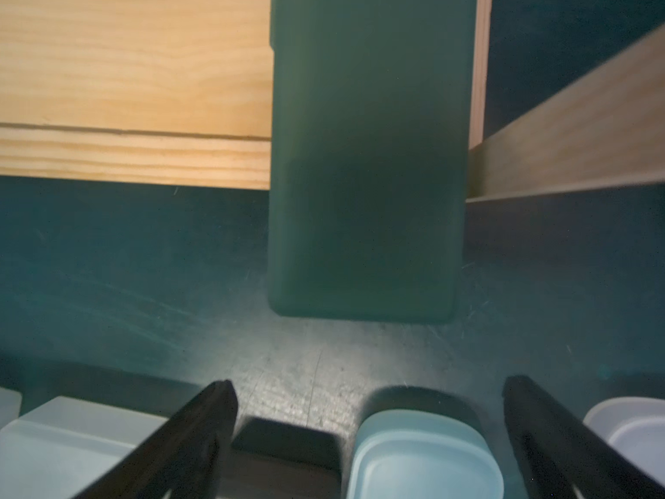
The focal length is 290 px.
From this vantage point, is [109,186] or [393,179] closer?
[393,179]

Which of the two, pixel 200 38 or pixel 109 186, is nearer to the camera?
pixel 200 38

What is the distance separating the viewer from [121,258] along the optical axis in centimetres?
16.4

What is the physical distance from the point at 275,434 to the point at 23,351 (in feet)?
0.453

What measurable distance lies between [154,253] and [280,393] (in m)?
0.094

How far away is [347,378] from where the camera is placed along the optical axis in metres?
0.155

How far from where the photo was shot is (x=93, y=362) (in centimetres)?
17.0

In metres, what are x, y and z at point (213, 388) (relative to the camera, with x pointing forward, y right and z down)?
(0.090, -0.034, 0.037)

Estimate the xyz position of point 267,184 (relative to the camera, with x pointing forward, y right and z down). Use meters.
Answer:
(0.118, -0.025, -0.024)

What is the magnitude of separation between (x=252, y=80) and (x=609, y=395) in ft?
0.736

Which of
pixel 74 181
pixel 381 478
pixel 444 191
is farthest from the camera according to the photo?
pixel 74 181

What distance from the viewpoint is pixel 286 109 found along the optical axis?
0.102 meters

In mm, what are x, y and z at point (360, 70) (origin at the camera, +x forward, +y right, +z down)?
(98, 10, -58)

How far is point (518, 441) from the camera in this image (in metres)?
0.090

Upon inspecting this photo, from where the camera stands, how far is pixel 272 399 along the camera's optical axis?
16.0 cm

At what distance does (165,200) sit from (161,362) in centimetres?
7.9

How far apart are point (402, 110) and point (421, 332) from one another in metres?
0.102

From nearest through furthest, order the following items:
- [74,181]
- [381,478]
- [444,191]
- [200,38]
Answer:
[444,191] < [200,38] < [381,478] < [74,181]

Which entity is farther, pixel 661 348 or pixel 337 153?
pixel 661 348

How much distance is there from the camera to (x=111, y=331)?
0.168m

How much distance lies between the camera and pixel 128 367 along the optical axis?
16.8 cm

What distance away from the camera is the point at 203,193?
0.156m

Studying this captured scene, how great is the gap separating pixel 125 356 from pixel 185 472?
123mm
